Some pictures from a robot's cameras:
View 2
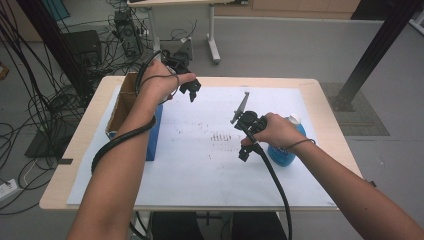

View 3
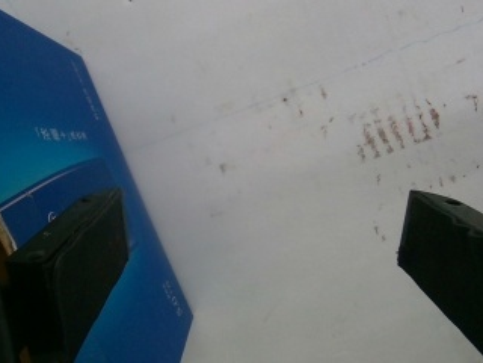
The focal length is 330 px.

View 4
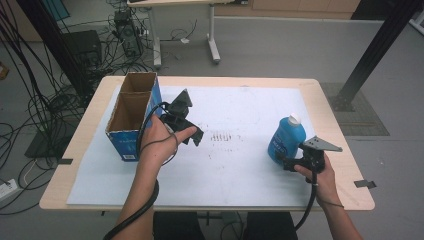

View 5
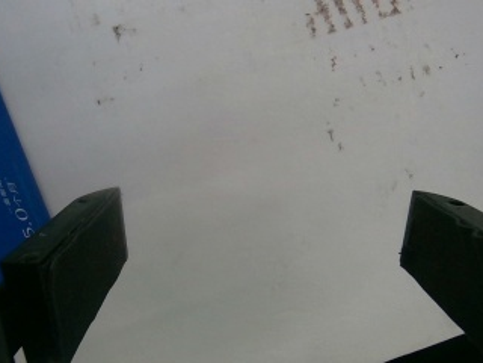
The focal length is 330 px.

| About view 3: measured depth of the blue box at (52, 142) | 6.7in |
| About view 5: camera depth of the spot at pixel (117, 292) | 8.0in |
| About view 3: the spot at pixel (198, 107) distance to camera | 10.7in |
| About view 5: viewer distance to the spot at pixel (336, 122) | 8.4in |
